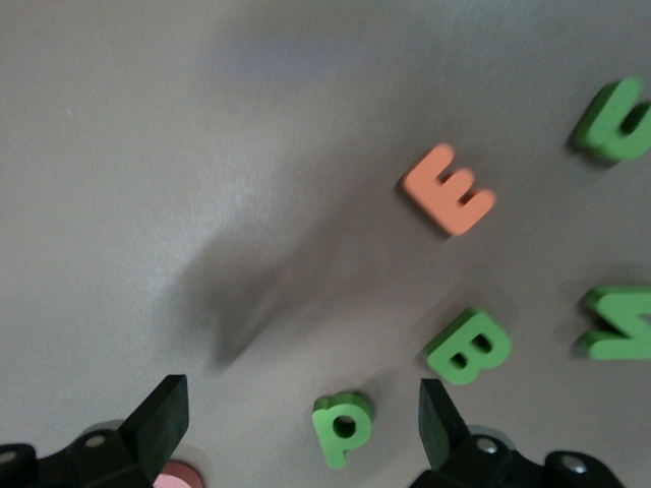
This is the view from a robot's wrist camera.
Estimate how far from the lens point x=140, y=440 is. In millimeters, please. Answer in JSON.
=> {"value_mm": 115}
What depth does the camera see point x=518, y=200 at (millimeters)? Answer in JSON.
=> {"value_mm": 157}
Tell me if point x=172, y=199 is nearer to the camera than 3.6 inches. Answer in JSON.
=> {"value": false}
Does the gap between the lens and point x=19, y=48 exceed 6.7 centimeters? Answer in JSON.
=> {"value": true}
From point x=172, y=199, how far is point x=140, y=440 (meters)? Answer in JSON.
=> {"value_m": 0.087}
